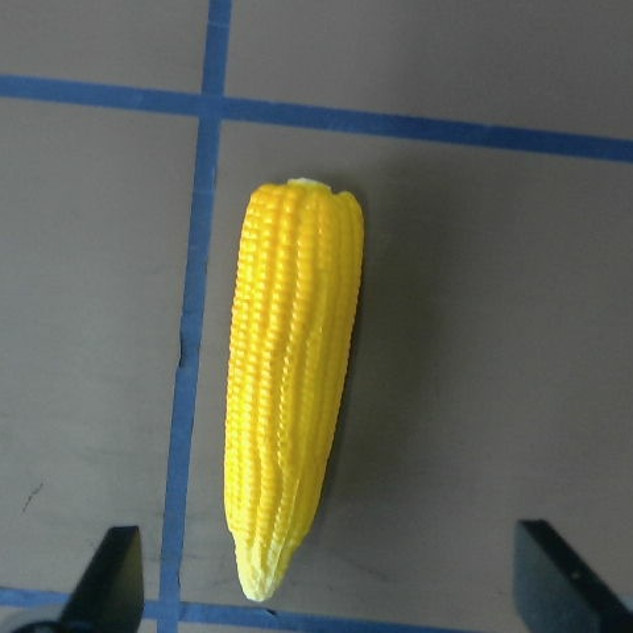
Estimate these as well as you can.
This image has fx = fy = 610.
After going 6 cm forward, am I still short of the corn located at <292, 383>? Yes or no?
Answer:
Yes.
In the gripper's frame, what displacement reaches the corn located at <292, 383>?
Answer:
Left by 0.6 cm; up by 2.3 cm; forward by 8.7 cm.
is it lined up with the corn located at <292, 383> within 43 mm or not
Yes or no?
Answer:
Yes.
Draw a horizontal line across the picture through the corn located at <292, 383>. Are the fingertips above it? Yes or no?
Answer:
No.
